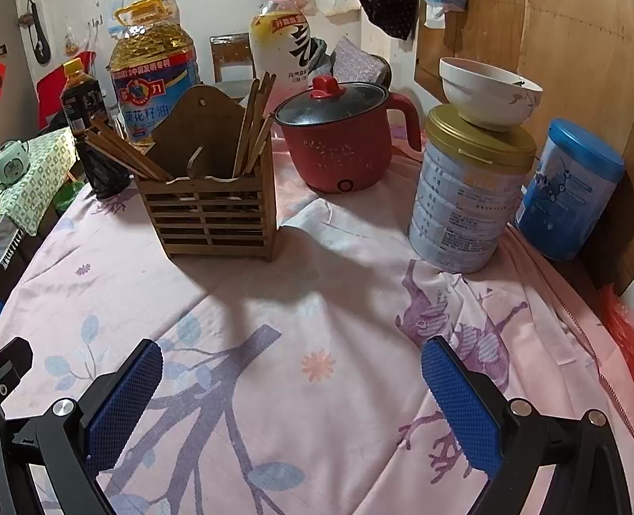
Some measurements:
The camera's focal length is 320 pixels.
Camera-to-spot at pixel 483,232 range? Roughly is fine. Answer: 321 millimetres.
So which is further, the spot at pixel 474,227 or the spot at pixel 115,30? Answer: The spot at pixel 115,30.
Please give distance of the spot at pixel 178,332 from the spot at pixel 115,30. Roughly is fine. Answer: 2804 millimetres.
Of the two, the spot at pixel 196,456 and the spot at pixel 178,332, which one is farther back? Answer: The spot at pixel 178,332.
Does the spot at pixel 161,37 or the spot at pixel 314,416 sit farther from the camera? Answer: The spot at pixel 161,37.
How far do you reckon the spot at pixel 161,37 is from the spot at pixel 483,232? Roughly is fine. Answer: 573 millimetres.
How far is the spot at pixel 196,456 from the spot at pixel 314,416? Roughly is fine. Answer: 109 millimetres.
